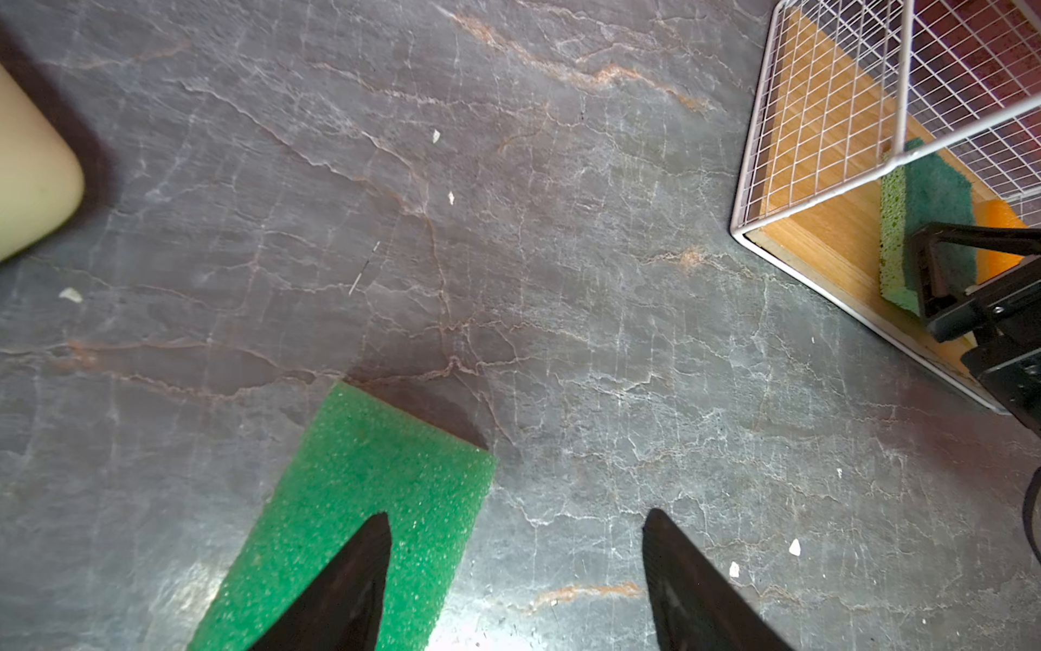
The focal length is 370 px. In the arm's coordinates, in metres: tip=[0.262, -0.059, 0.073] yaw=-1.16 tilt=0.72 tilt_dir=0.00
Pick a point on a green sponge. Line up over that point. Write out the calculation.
Green sponge: at (374, 462)
Spot straight below the gripper: (471, 491)
Error right in the picture: about -0.034 m
Error up in the picture: about 0.012 m
Picture right, in the arm's axes = (cos(yaw), sin(yaw)) = (cos(-1.16), sin(-1.16)) = (0.399, -0.917)
Picture up, in the arm's axes = (-sin(yaw), cos(yaw)) = (0.917, 0.399)
Move = error right * picture right + error up * picture up = -0.034 * (0.399, -0.917) + 0.012 * (0.917, 0.399) = (-0.003, 0.036) m
Goal = tip + move = (0.262, -0.059) + (-0.003, 0.036) = (0.259, -0.023) m
Distance to move = sqrt((-0.003)^2 + 0.036^2) = 0.036 m
Lined up already (within 0.02 m)? 0.036 >= 0.02, so no
